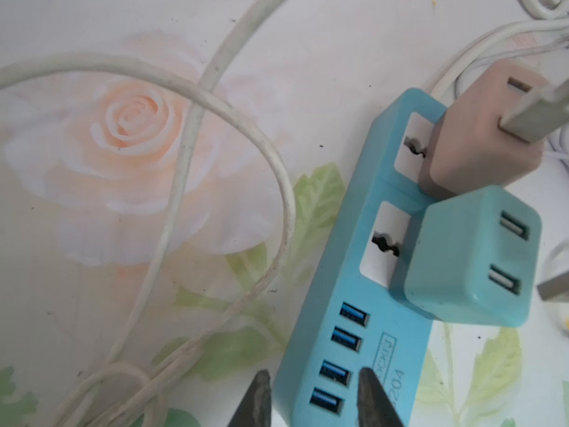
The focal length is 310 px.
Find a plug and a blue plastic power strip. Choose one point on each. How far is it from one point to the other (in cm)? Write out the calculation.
Plug: pixel (465, 276), depth ≈ 9.7 cm
Blue plastic power strip: pixel (353, 330), depth ≈ 12.4 cm
Difference in the image plane ≈ 4.0 cm
Depth difference = 12.4 - 9.7 = 2.7 cm
Straight-line distance = √(difference in the image plane² + depth difference²) = √(4.0² + 2.7²) = 4.8 cm
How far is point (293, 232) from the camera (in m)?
0.152
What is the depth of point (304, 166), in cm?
16.7
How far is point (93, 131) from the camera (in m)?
0.138
